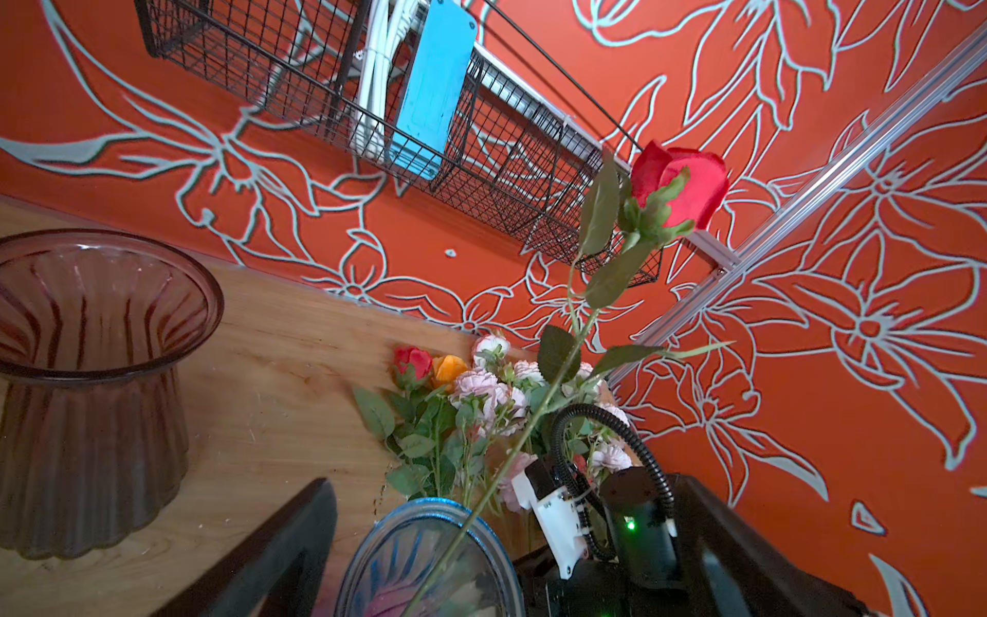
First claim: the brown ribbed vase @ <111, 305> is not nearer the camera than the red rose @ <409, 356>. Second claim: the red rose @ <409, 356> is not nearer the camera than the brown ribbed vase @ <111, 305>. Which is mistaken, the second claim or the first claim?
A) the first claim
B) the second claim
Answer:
A) the first claim
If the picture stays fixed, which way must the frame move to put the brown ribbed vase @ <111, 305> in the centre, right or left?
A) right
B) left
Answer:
B) left
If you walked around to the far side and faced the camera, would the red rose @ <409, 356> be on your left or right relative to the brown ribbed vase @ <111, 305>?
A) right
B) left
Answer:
B) left
